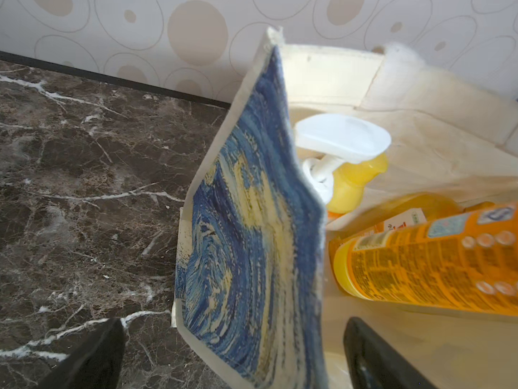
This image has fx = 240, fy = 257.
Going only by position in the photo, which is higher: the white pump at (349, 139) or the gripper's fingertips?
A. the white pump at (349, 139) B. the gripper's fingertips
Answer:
A. the white pump at (349, 139)
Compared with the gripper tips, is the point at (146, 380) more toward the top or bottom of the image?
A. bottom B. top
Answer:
A. bottom
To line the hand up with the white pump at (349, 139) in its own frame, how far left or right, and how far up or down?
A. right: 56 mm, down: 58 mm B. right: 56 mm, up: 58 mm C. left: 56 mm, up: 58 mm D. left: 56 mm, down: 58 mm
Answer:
B. right: 56 mm, up: 58 mm
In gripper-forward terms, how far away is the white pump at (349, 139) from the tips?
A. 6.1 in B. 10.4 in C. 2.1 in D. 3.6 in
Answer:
C. 2.1 in
